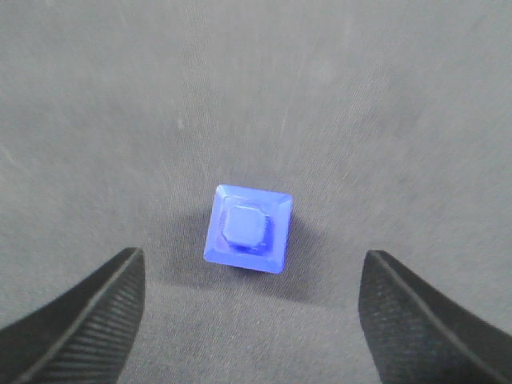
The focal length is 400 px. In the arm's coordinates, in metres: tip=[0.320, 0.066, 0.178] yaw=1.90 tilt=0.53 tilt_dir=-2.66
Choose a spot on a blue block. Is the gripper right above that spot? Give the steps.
Blue block: pixel (250, 222)
Going straight down, the gripper lands at: (268, 260)
Gap right in the image ≈ -0.010 m
Gap up in the image ≈ 0.020 m
Image right, in the arm's axes = (cos(yaw), sin(yaw)) = (cos(1.90), sin(1.90)) = (-0.323, 0.946)
Image up, in the arm's axes = (-sin(yaw), cos(yaw)) = (-0.946, -0.323)
Move = gap right × image right + gap up × image up = -0.010 × (-0.323, 0.946) + 0.020 × (-0.946, -0.323) = (-0.016, -0.016) m
Goal = tip + move = (0.320, 0.066) + (-0.016, -0.016) = (0.304, 0.050) m
Distance to move = √((-0.016)² + (-0.016)²) = 0.023 m
Lined up (within 0.02 m)? 0.023 ≥ 0.02, so no
